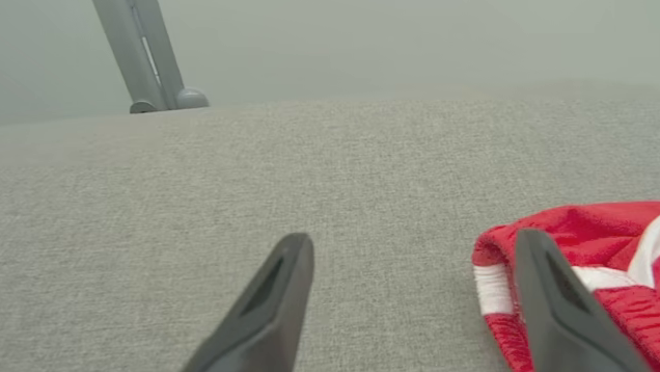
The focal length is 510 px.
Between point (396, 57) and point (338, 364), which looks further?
point (396, 57)

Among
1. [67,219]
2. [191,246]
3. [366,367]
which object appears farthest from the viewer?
[67,219]

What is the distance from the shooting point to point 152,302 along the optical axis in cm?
23.0

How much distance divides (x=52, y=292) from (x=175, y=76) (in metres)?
0.53

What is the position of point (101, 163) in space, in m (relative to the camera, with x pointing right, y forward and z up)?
(-0.142, 0.340, 0.014)

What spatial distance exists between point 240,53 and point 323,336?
56.6cm

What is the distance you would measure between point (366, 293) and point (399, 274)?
1.8 centimetres

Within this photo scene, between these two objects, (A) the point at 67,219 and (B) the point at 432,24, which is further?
(B) the point at 432,24

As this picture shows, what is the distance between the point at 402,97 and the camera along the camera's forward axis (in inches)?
15.50

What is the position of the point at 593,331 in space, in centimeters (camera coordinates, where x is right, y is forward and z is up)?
(4.1, 7.4, -2.3)

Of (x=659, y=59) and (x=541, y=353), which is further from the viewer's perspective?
(x=659, y=59)

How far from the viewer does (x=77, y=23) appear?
677mm

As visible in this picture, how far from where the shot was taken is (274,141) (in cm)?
34.6

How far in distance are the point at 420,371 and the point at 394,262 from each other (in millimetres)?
58

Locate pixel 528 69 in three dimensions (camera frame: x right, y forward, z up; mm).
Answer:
(279, 699, 165)

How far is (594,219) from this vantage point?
0.654 ft

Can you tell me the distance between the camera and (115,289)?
9.42 inches

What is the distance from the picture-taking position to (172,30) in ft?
2.28

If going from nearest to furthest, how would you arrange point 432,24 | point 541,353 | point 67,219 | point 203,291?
point 541,353 < point 203,291 < point 67,219 < point 432,24

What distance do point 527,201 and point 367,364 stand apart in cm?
13.2

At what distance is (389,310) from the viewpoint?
0.21 metres

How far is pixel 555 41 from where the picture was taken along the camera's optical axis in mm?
675

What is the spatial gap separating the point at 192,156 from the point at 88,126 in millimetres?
120
